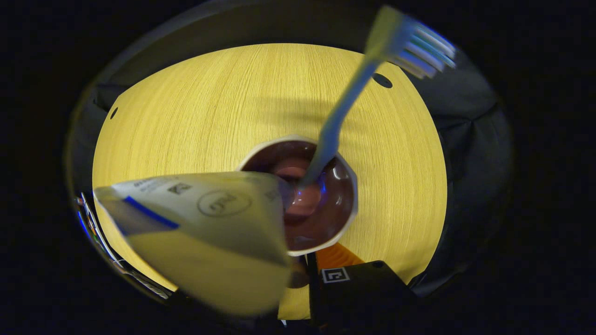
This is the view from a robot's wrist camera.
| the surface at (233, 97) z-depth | 20 centimetres |
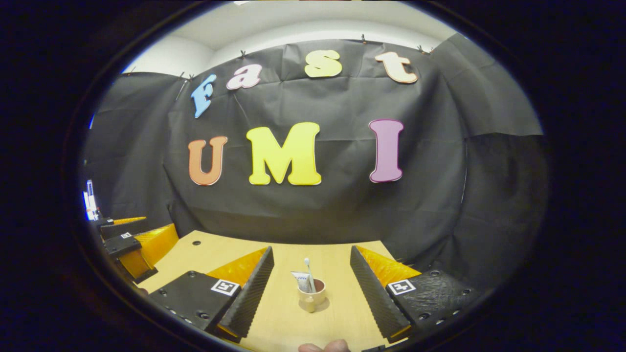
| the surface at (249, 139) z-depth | 64 centimetres |
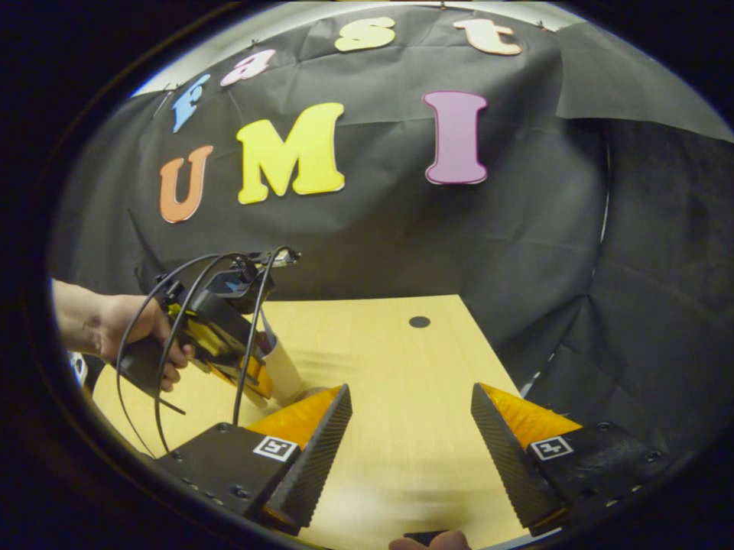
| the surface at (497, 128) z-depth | 45 centimetres |
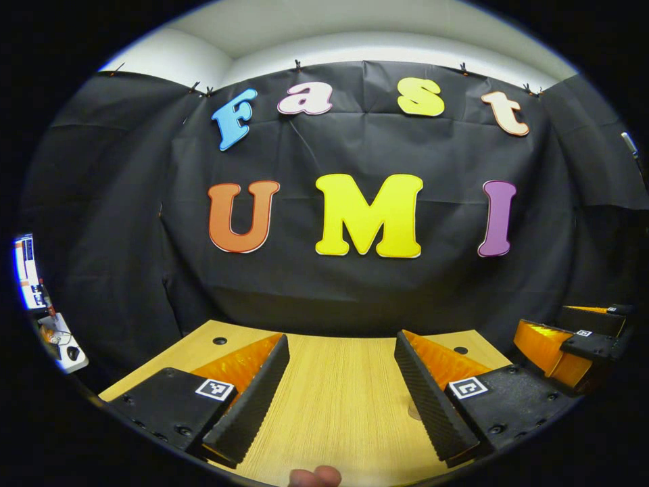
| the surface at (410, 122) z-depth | 41 centimetres |
